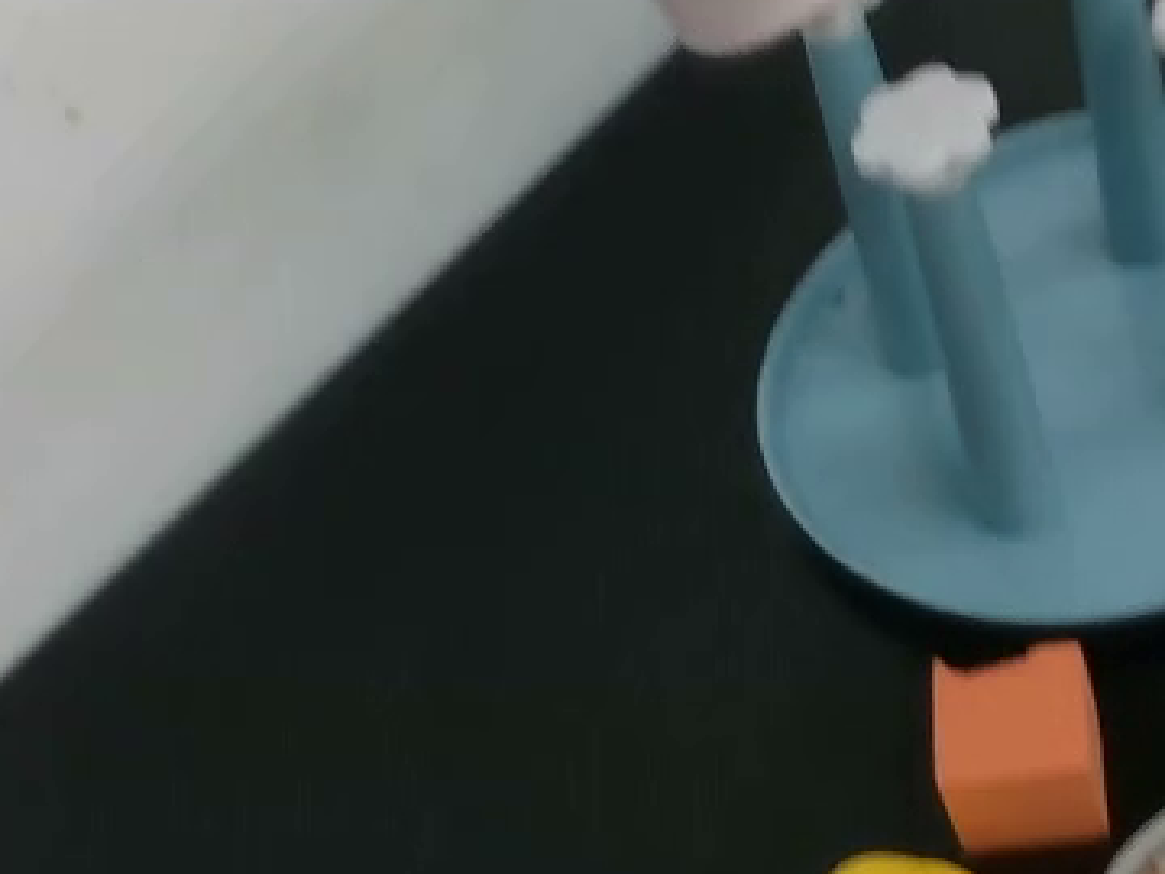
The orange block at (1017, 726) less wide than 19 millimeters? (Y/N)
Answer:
N.
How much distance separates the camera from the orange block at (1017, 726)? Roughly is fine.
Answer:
Roughly 48 centimeters.
